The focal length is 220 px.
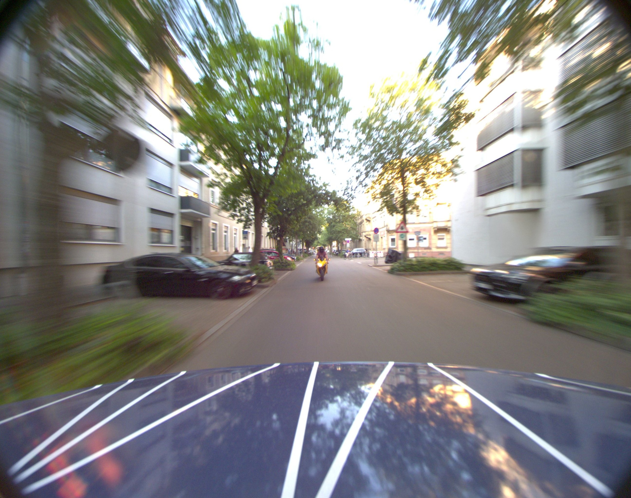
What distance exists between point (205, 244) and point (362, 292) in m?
13.9

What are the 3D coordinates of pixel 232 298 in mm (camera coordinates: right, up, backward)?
(-2576, -1444, -6789)

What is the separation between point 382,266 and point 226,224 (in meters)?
14.9

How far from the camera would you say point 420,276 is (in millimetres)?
12577

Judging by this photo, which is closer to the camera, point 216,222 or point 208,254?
point 208,254

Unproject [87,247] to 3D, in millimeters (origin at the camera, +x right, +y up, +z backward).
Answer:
(-8556, 139, -8255)

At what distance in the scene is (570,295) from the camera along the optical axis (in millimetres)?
4217

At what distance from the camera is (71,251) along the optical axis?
25.4 ft

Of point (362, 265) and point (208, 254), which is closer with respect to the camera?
point (208, 254)

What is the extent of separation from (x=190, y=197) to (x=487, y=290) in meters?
15.5

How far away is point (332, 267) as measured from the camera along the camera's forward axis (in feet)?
62.8

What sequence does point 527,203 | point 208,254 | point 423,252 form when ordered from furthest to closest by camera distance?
point 423,252
point 208,254
point 527,203

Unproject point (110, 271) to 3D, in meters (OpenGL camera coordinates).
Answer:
(-2.71, -0.26, -2.91)

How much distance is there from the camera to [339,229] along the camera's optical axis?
43563 millimetres

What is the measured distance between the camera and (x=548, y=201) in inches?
419

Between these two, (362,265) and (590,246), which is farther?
(362,265)

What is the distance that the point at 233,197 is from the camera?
29.2 feet

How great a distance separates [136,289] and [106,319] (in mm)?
4673

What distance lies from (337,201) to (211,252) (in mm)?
10929

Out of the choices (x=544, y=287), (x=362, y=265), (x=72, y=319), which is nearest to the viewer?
(x=72, y=319)

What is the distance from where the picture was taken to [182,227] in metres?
15.4

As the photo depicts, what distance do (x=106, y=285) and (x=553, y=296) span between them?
887cm

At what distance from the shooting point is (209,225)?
58.6 feet
